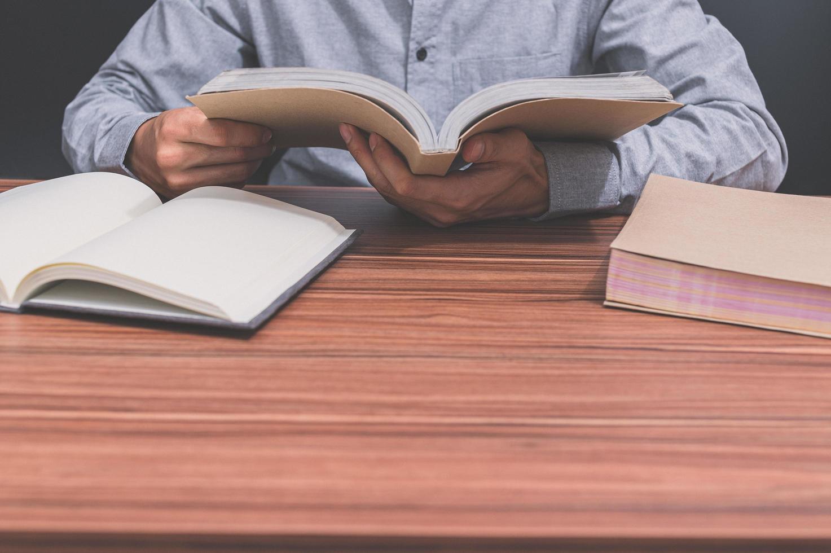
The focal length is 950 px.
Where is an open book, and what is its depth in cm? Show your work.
Position in the image: (410, 124)
Opposite edges: (188, 97), (676, 107)
Size in pixels = √((676 - 188)² + (107 - 97)²) = 488 px
Actual size ≈ 39.5 cm
Distance from the camera = focal length · actual size / size in pixels = 950 · 39.5 / 488 = 76.9 cm
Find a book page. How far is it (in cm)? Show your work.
Position in the image: (211, 251)
Opposite edges: (22, 289), (348, 233)
Size in pixels = √((348 - 22)² + (289 - 233)²) = 331 px
Actual size ≈ 24.7 cm
Distance from the camera = focal length · actual size / size in pixels = 950 · 24.7 / 331 = 70.9 cm
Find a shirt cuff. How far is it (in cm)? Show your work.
Position in the image: (579, 178)
Opposite edges: (548, 175), (619, 180)
Size in pixels = √((619 - 548)² + (180 - 175)²) = 71 px
Actual size ≈ 6.8 cm
Distance from the camera = focal length · actual size / size in pixels = 950 · 6.8 / 71 = 91.0 cm
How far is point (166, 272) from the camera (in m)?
0.66
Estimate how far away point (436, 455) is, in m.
0.54
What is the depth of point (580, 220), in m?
0.94
